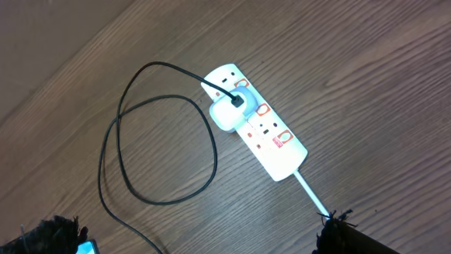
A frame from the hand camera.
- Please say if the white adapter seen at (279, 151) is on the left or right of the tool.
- Right.
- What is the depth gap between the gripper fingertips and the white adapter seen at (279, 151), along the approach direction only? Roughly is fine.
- 26 cm more.
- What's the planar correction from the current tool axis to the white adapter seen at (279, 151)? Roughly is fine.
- You'd move 11 cm right and 10 cm down.
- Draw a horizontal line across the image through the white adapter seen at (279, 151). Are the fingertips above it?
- No.
